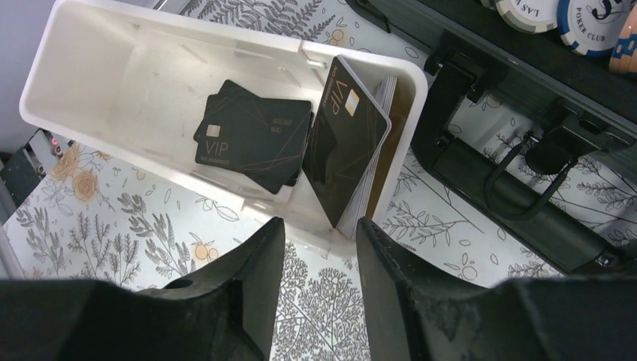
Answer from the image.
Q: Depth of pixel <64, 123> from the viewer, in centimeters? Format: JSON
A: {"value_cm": 24}
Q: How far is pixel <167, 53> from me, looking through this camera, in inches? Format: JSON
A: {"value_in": 10}
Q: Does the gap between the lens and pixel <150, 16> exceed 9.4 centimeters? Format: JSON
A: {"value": true}
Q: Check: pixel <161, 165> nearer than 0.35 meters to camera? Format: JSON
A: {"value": true}
